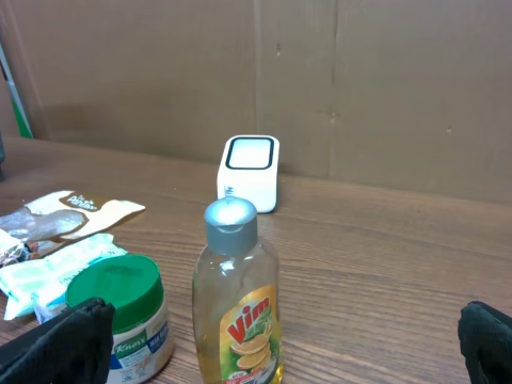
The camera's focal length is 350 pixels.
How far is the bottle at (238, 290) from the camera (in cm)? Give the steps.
Physical size ≈ 5.3 cm
Endpoints: (193, 292), (277, 289)
Apparent size = √((277 − 193)² + (292 − 289)²) = 84 px
Distance = focal length × physical size ÷ apparent size = 350 × 5.3 ÷ 84 = 22.1 cm
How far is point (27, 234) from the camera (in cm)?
41.8
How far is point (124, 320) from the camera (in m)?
0.243
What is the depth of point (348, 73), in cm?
56.9
